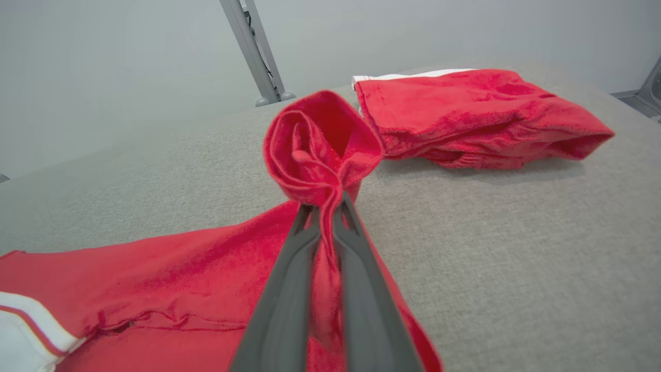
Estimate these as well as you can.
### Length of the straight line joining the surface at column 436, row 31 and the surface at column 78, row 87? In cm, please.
87.7 cm

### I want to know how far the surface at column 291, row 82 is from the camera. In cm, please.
63.7 cm

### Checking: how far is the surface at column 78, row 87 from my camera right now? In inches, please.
23.8 in

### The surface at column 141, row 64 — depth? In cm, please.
57.9 cm

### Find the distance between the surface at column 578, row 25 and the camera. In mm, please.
554 mm

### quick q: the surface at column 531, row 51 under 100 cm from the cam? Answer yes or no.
yes

